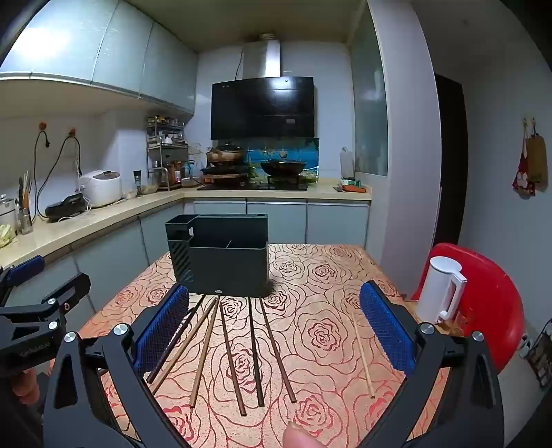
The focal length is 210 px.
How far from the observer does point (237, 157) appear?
1450mm

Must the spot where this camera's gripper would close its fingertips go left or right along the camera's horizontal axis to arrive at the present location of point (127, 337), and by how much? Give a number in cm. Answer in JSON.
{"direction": "left", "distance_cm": 5.9}

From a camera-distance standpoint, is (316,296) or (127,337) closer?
(127,337)

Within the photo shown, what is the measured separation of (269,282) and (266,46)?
1909 mm

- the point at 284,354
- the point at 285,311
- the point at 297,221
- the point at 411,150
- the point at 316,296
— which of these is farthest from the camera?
the point at 297,221

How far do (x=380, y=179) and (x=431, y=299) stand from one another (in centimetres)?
68.9

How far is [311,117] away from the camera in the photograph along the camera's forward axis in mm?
1478

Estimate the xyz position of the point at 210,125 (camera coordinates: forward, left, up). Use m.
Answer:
(1.698, 0.573, 0.904)

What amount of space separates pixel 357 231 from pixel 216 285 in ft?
3.403

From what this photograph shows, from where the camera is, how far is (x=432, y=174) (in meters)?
0.821

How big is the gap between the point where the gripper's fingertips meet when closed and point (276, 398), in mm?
199

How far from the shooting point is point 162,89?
3.802 ft

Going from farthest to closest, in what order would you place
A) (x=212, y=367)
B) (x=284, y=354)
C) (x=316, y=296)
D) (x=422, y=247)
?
1. (x=422, y=247)
2. (x=316, y=296)
3. (x=284, y=354)
4. (x=212, y=367)

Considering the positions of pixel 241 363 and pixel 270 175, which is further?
pixel 270 175

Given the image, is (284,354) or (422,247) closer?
(284,354)

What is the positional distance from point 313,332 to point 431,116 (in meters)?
1.103

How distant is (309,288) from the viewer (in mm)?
461

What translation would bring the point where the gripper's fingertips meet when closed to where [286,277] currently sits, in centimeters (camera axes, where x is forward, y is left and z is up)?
(38.2, -3.0, -9.1)

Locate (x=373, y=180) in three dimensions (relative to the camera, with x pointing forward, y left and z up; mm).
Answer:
(1125, -581, 265)

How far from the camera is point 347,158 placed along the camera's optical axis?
5.077ft

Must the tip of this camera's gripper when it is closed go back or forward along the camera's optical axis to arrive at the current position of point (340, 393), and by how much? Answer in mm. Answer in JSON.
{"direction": "forward", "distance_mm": 76}

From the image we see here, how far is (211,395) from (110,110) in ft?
5.431

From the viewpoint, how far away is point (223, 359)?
0.269m

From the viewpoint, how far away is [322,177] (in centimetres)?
172.1

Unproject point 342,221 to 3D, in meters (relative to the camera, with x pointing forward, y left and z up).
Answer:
(1.236, -0.413, 0.030)

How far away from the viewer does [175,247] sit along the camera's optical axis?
1.335 ft

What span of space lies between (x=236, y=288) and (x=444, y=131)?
1214 mm
